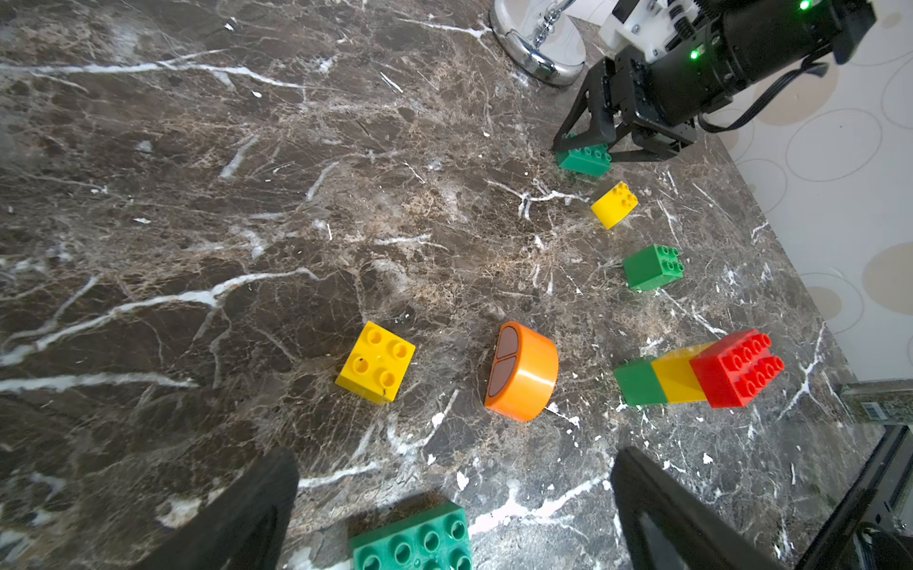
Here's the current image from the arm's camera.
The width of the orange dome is 4.6 centimeters.
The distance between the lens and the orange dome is 21.1 centimeters.
